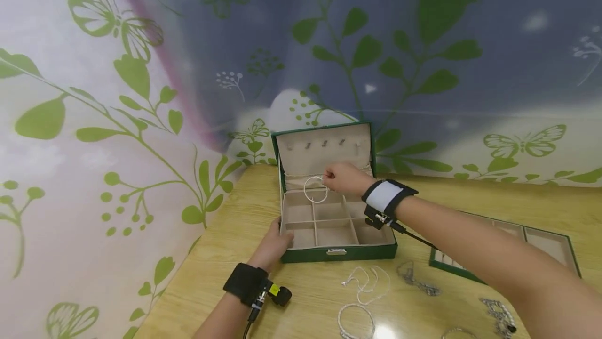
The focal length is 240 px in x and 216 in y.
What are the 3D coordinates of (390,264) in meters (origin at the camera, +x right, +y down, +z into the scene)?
(0.175, 0.207, 0.466)

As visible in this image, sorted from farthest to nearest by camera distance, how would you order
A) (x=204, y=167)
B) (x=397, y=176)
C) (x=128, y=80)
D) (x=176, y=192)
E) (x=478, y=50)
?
(x=397, y=176) → (x=204, y=167) → (x=176, y=192) → (x=128, y=80) → (x=478, y=50)

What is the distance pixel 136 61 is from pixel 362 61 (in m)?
0.413

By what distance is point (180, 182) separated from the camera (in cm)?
49.6

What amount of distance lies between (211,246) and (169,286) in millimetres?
115

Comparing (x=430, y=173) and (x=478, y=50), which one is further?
(x=430, y=173)

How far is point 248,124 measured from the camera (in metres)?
0.623

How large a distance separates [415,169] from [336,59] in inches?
13.88

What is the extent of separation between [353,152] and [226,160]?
0.335 metres

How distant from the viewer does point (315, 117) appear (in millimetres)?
571

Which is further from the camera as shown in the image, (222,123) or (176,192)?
(222,123)

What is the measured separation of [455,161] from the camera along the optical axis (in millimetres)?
540

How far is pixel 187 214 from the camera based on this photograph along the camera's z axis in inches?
20.01

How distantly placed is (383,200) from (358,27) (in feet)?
1.051

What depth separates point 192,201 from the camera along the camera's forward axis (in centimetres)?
52.8

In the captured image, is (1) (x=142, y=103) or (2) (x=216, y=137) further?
(2) (x=216, y=137)

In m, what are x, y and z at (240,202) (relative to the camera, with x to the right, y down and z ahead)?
(-0.170, 0.105, 0.670)

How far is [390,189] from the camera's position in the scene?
1.169 ft

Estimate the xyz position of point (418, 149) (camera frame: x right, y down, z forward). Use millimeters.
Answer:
(271, -52, 548)

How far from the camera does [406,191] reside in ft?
1.186

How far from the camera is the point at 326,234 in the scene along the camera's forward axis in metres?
0.528

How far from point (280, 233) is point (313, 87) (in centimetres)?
35.0

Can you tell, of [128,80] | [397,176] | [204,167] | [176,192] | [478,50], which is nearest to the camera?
[478,50]
